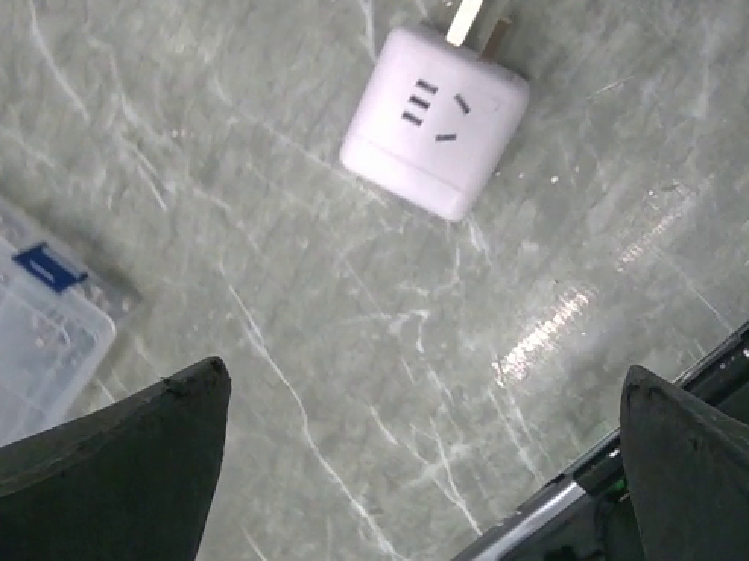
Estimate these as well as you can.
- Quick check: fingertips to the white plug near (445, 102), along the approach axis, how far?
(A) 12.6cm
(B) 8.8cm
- (A) 12.6cm
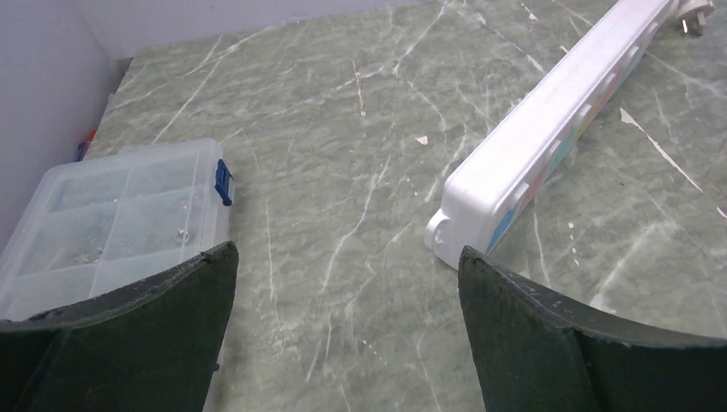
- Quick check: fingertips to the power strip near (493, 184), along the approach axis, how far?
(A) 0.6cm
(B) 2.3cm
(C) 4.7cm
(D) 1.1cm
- (C) 4.7cm
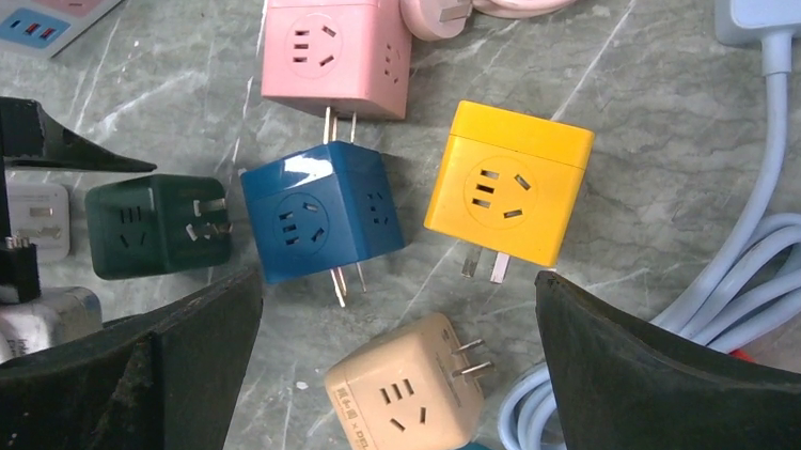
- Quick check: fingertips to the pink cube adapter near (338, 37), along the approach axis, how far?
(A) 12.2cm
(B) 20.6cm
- (A) 12.2cm
